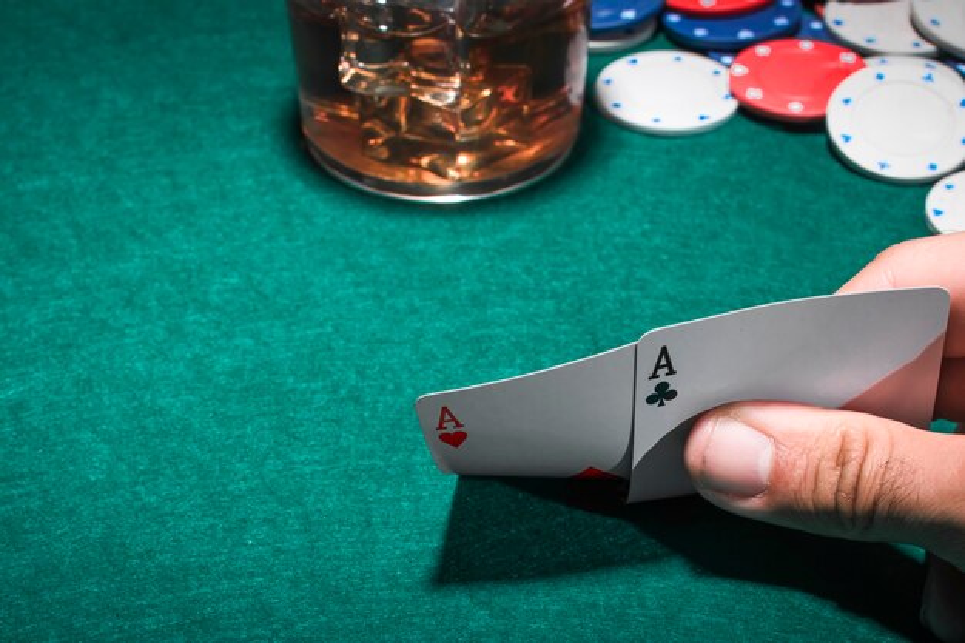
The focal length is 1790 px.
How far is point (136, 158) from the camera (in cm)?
48.9
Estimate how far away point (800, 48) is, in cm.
51.1
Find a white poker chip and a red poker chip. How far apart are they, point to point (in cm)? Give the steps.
White poker chip: at (665, 93), depth ≈ 50.0 cm
Red poker chip: at (791, 77), depth ≈ 50.1 cm
Offset across the image ≈ 3.6 cm
Depth offset = 50.1 - 50.0 = 0.1 cm
Straight-line distance = √(offset across the image² + depth offset²) = √(3.6² + 0.1²) = 3.6 cm
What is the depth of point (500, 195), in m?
0.467
